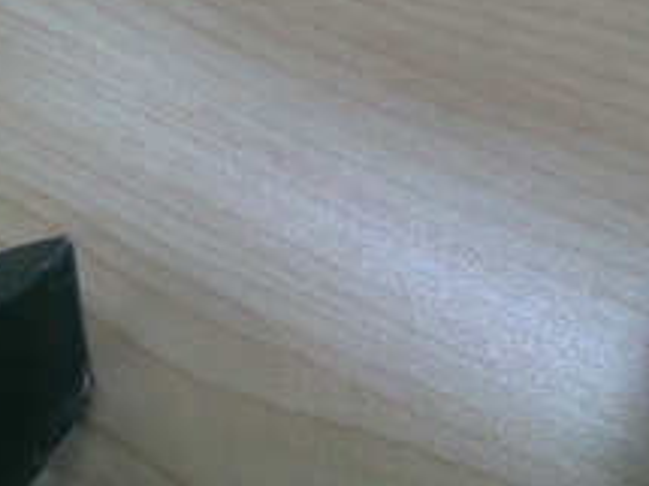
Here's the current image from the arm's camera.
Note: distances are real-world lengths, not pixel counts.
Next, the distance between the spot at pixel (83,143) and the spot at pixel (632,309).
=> 9.2cm
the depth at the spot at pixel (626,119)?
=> 10.9cm
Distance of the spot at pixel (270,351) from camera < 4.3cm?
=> no
